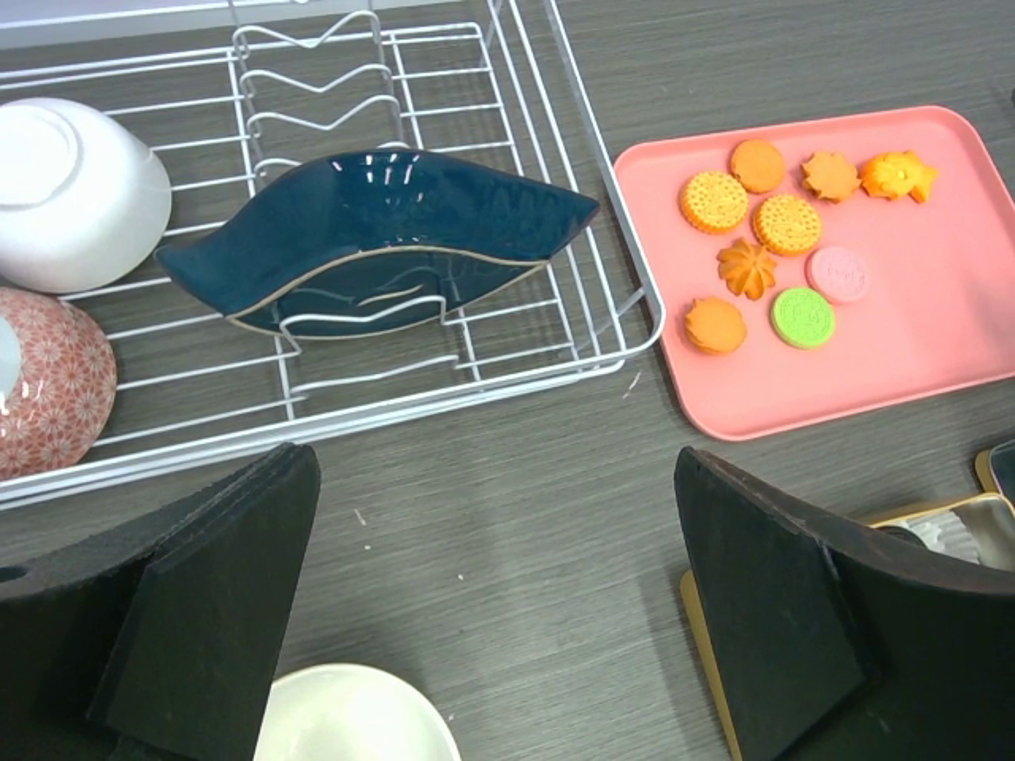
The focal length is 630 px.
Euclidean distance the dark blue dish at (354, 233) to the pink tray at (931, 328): 16.0 inches.
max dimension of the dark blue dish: 7.5 inches.
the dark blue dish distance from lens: 10.3 inches.
